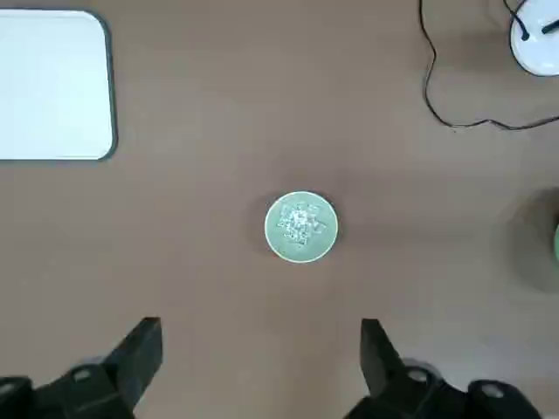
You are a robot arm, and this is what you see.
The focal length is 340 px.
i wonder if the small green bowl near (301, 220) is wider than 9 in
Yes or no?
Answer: No
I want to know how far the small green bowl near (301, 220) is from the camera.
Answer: Around 574 mm
